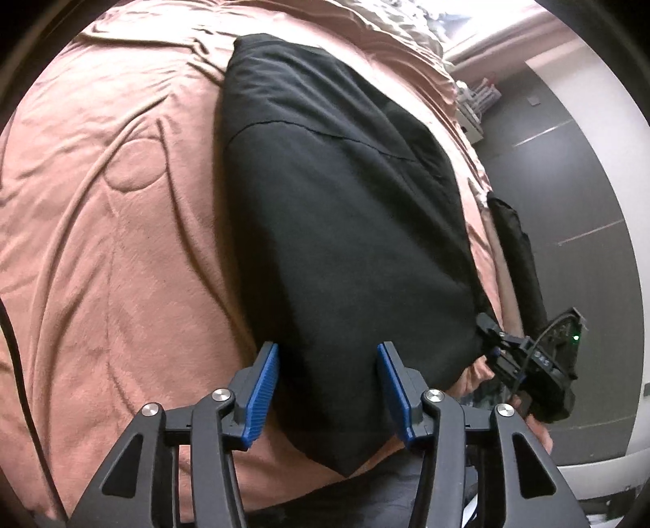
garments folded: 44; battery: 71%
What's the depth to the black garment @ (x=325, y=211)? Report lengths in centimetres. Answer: 13.5cm
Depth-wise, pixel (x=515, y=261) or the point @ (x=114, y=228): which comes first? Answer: The point @ (x=114, y=228)
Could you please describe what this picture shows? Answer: A gripper with blue-padded jaws is in front of a folded black garment lying on a wrinkled pink bedspread, with another handheld device at the right and a grey tiled floor beyond.
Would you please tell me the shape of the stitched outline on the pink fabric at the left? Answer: It is roughly circular.
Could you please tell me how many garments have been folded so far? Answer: 44 garments
